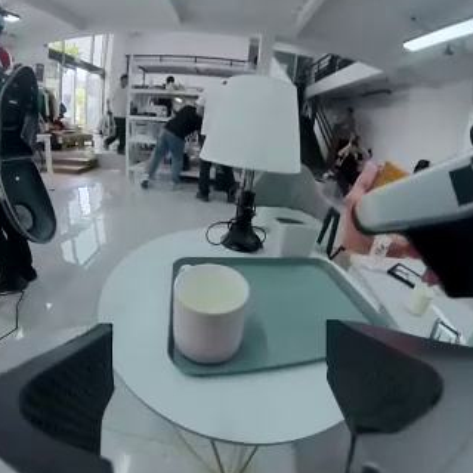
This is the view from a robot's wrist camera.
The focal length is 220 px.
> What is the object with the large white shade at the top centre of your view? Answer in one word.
Lamp
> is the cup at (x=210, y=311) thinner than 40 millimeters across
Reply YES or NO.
NO
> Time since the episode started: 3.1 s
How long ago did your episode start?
Your question's episode started 3.1 s ago.
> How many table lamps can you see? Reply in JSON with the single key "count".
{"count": 1}
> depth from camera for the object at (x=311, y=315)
321 millimeters
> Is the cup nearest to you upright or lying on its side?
It is standing upright.
